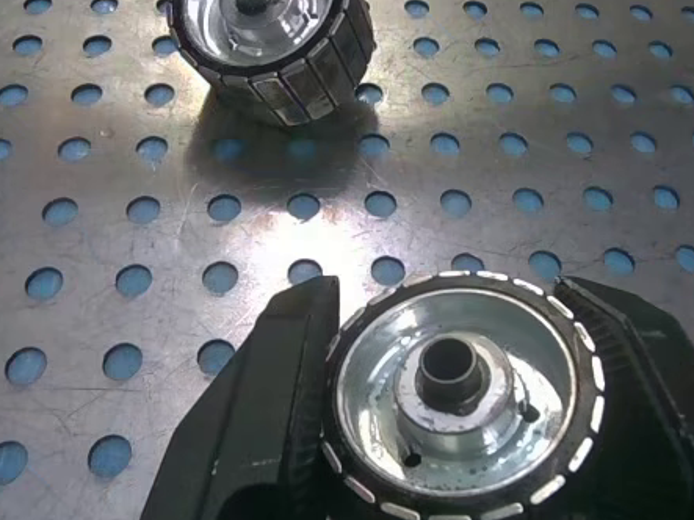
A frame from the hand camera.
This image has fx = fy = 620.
Question: So is the spot at pixel (392,293) further from the camera than 5 inches, would you say? Write 1 for yes and 0 for no.
Answer: 0

Question: Estimate the camera's range to the spot at pixel (480,85).
Answer: 5.8 inches

Question: Say the depth of the metal rollers at (458,415).
Answer: 3.1 inches

